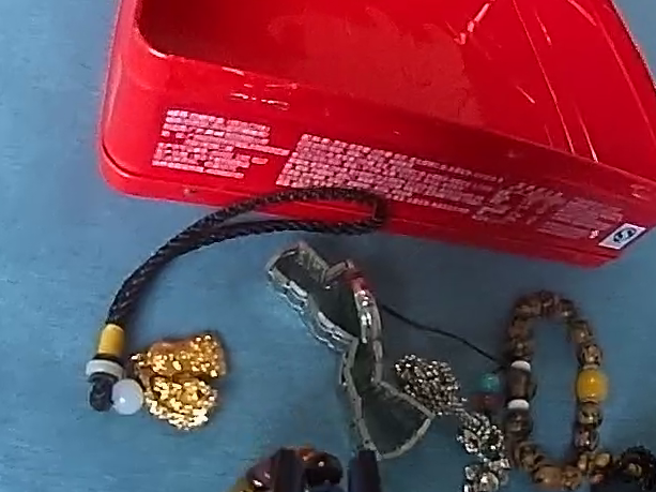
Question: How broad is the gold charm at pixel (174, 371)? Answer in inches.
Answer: 1.0

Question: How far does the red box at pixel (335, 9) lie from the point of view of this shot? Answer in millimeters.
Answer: 315

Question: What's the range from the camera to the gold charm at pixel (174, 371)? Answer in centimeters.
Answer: 19.9

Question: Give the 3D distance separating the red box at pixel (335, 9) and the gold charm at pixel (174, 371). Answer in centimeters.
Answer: 21.7

